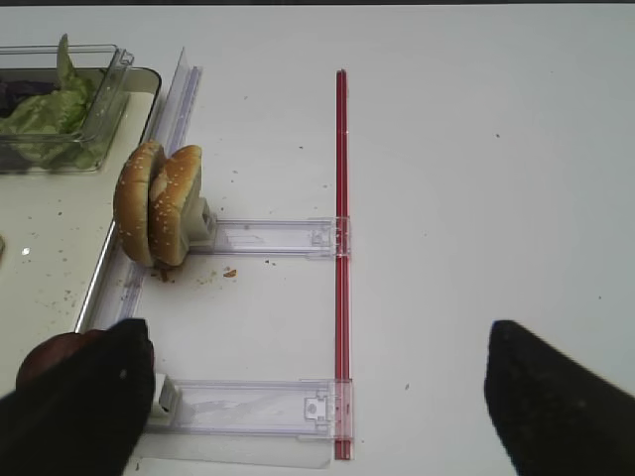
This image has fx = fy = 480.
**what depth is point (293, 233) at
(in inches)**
16.3 inches

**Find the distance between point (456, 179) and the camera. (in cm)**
44.9 centimetres

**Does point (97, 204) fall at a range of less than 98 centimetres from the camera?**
yes

